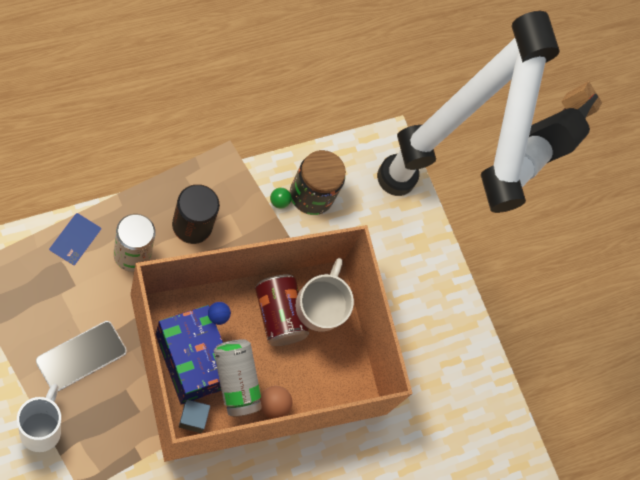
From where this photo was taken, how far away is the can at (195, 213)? 2.0 m
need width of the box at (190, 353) 0.1 m
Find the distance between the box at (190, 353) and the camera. 2.0 m
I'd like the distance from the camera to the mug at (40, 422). 2.0 m
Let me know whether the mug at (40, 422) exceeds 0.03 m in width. yep
